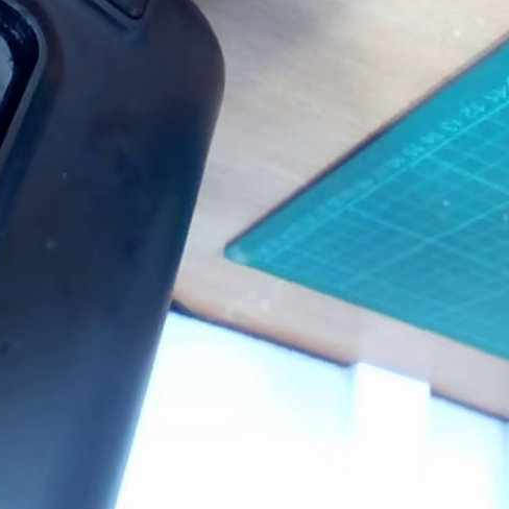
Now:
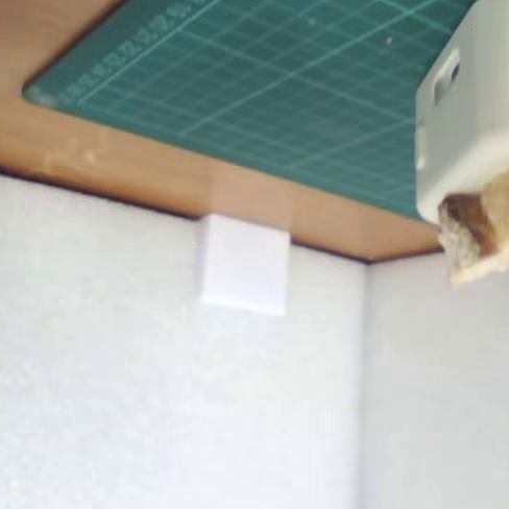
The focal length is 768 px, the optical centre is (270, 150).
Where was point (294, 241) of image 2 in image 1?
[434, 392]
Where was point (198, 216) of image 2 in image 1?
[348, 363]
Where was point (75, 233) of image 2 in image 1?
[247, 371]
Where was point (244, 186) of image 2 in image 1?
[389, 335]
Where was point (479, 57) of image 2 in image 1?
out of view
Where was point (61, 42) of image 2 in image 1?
[260, 214]
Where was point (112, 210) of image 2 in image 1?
[276, 353]
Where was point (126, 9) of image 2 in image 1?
[311, 192]
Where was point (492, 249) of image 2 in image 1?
out of view
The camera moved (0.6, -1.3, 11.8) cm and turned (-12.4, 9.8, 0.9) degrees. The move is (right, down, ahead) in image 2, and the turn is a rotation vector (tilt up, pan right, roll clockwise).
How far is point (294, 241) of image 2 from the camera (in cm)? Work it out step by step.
In image 1: (434, 392)
Lens distortion: small
Corrected for the turn = (434, 392) rotated by (12.4, -9.8, -0.9) degrees = (298, 214)
Shift in y = 214 − 241 = -27 px
Pixels from centre = 214 − 150 = 64 px
Depth = (focal length × move down − pixels from centre × move ahead) / shift = (768 × (-1.3) − 64 × 11.8) / (-27) = (-998.4 − 755.2) / (-27) = -1753.6 / (-27) = 64.9 cm
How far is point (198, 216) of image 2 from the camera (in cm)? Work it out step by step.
In image 1: (348, 363)
Lens distortion: small
Corrected for the turn = (348, 363) rotated by (12.4, -9.8, -0.9) degrees = (217, 191)
Shift in y = 191 − 216 = -25 px
Pixels from centre = 191 − 150 = 41 px
Depth = (focal length × move down − pixels from centre × move ahead) / shift = (768 × (-1.3) − 41 × 11.8) / (-25) = (-998.4 − 483.8) / (-25) = -1482.2 / (-25) = 59.3 cm
